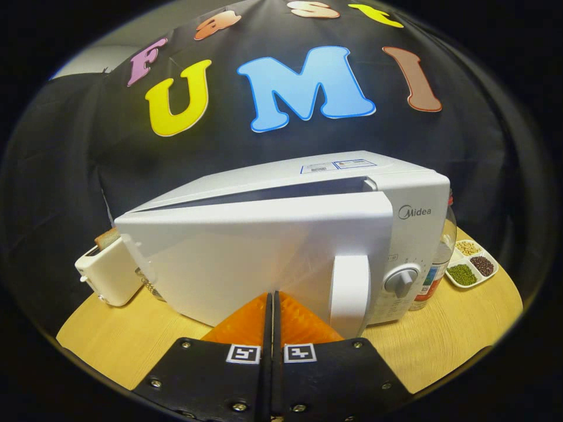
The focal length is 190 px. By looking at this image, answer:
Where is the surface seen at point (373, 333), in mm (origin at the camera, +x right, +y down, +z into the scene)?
(135, 198, 196)

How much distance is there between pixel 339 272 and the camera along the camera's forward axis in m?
0.10

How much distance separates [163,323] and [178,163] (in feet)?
1.75

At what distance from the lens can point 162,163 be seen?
1.827ft

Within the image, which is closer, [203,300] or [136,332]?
[203,300]

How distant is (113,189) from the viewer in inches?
24.02

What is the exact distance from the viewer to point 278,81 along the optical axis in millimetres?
402

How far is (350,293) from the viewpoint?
0.09 metres

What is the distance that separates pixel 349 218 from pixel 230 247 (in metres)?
0.08

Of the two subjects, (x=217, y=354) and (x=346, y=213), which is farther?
(x=346, y=213)

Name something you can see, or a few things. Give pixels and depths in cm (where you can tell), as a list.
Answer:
- toaster [109,275]
- wooden table [441,339]
- jar [438,258]: 16.1 cm
- sectioned dish [474,263]
- handle [349,293]: 9.3 cm
- microwave [306,234]: 11.0 cm

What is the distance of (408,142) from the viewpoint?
1.299 ft

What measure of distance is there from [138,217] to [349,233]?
20.2 centimetres

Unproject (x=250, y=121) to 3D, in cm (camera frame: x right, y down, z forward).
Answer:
(-8.2, -28.4, 47.0)

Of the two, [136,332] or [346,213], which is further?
[136,332]

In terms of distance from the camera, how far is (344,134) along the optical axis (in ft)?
1.41

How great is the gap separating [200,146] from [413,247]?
0.59m

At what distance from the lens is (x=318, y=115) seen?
425mm
